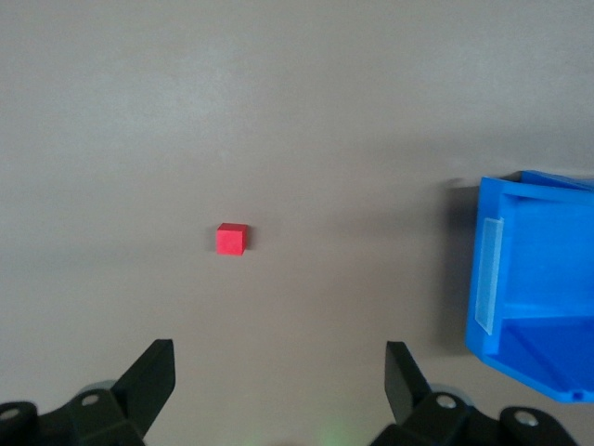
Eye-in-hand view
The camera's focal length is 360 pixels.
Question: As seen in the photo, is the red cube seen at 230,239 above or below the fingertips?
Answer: Above

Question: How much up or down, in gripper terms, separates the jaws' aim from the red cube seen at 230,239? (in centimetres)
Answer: Up 1.8 cm

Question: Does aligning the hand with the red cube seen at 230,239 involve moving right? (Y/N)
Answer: N

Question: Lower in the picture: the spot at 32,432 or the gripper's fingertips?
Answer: The spot at 32,432

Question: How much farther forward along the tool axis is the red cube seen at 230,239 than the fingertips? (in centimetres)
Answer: 31.6 cm

